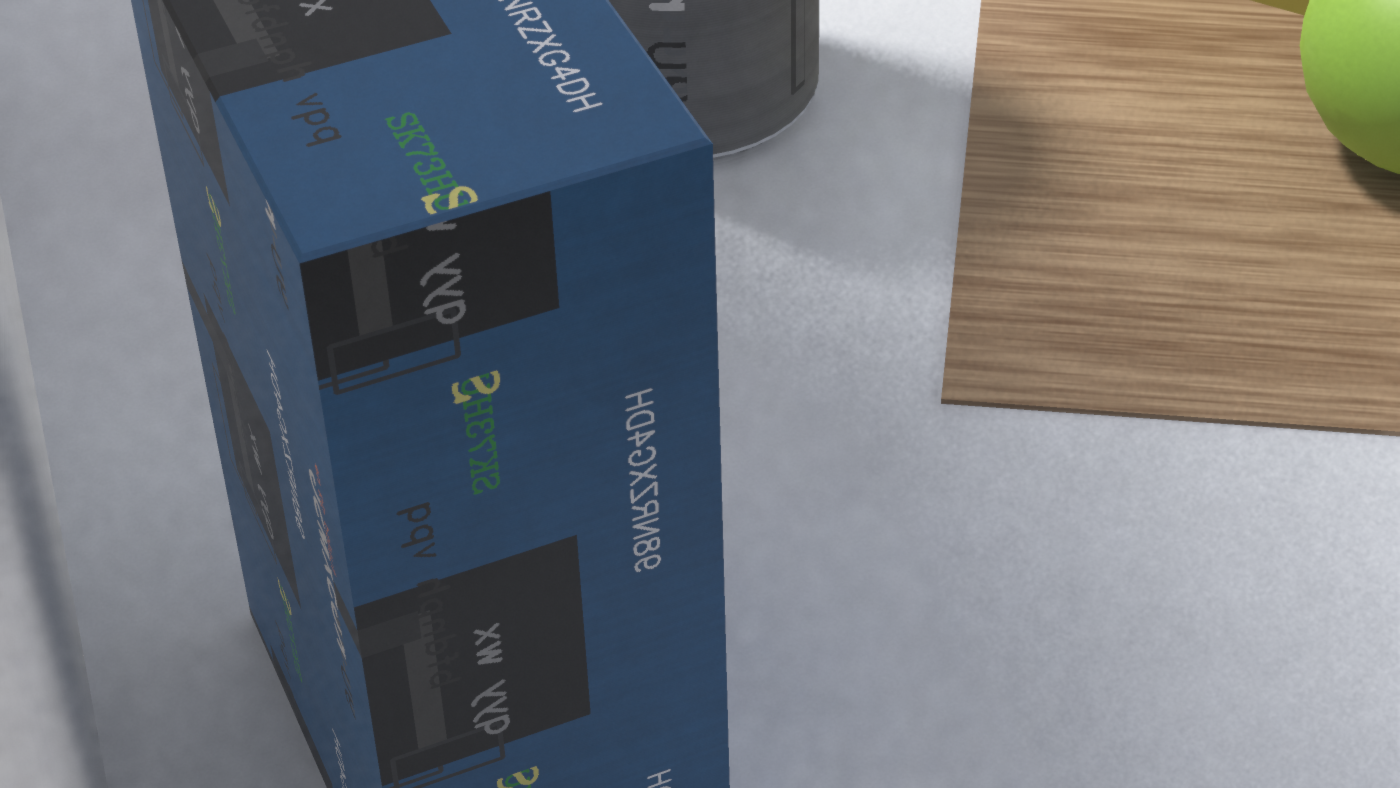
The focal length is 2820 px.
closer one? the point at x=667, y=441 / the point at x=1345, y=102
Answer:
the point at x=667, y=441
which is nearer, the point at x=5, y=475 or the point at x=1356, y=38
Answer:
the point at x=5, y=475
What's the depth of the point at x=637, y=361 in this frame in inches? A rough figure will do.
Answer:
16 inches
